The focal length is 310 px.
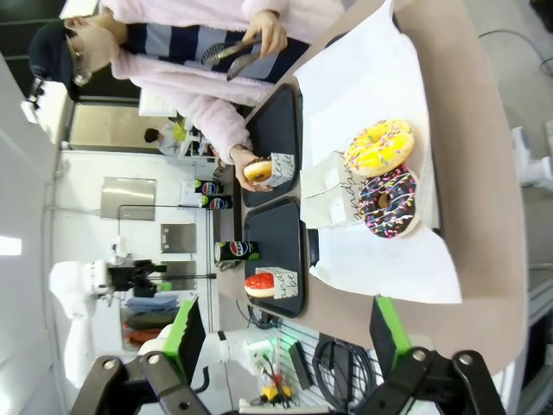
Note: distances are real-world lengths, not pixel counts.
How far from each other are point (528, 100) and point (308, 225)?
0.927 metres

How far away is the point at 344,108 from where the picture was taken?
470mm

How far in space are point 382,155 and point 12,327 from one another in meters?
3.481

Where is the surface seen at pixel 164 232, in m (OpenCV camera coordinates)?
(-1.316, 0.181, 3.718)

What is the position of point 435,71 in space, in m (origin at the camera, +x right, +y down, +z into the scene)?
(0.200, -0.179, 0.323)

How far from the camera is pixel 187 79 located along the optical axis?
748 mm

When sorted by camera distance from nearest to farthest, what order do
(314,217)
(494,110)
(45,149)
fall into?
(494,110), (314,217), (45,149)

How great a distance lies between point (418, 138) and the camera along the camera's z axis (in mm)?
325

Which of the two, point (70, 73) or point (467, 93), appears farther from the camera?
point (70, 73)

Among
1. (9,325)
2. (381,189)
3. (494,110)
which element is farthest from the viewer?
(9,325)

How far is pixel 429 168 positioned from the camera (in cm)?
29.6

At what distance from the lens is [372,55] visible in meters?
0.404

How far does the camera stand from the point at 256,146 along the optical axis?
814 mm

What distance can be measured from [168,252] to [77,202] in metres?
1.354

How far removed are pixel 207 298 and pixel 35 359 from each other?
224.0 cm

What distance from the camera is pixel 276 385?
891 mm

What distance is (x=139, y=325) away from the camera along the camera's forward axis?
3.278 m

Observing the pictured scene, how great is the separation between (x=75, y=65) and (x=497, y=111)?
0.787m

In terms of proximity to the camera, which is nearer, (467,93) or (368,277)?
(467,93)

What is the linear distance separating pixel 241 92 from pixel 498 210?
0.707 meters

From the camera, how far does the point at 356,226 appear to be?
44.4 cm

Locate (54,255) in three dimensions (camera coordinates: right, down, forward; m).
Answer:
(-2.705, 0.475, 3.269)

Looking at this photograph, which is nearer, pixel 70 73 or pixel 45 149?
pixel 70 73
